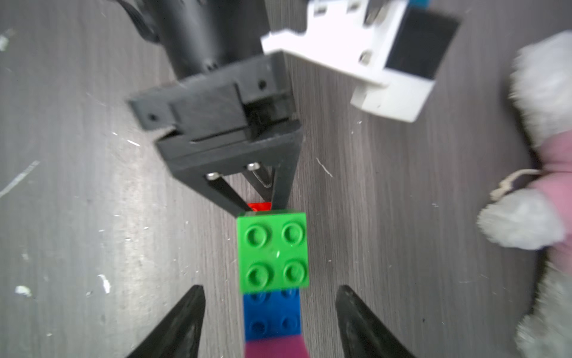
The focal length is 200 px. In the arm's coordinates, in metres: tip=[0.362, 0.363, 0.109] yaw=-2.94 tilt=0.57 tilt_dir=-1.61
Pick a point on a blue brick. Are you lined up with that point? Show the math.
Blue brick: at (273, 319)
Where the gripper would land: (276, 287)
Offset right in the image: about -0.002 m
Offset up in the image: about -0.015 m
Image right, in the arm's axes = (cos(yaw), sin(yaw)) = (cos(-2.94), sin(-2.94)) = (-0.980, -0.200)
Image up, in the arm's axes = (-sin(yaw), cos(yaw)) = (0.200, -0.980)
Move = offset right * image right + offset up * image up = -0.002 * (-0.980, -0.200) + (-0.015) * (0.200, -0.980) = (-0.001, 0.015) m
New position = tip + move = (0.362, 0.363) + (-0.001, 0.015) = (0.361, 0.378) m
Length of the move = sqrt((-0.001)^2 + 0.015^2) = 0.015 m
Lined up (within 0.02 m)? 0.015 < 0.02, so yes
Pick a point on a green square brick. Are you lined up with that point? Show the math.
Green square brick: at (271, 233)
Where the gripper would land: (276, 287)
Offset right in the image: about -0.004 m
Offset up in the image: about 0.028 m
Image right, in the arm's axes = (cos(yaw), sin(yaw)) = (cos(-2.94), sin(-2.94)) = (-0.980, -0.200)
Image up, in the arm's axes = (-sin(yaw), cos(yaw)) = (0.200, -0.980)
Move = offset right * image right + offset up * image up = -0.004 * (-0.980, -0.200) + 0.028 * (0.200, -0.980) = (0.010, -0.027) m
New position = tip + move = (0.362, 0.363) + (0.010, -0.027) = (0.372, 0.336) m
Length of the move = sqrt(0.010^2 + (-0.027)^2) = 0.029 m
Lined up (within 0.02 m)? 0.029 >= 0.02, so no
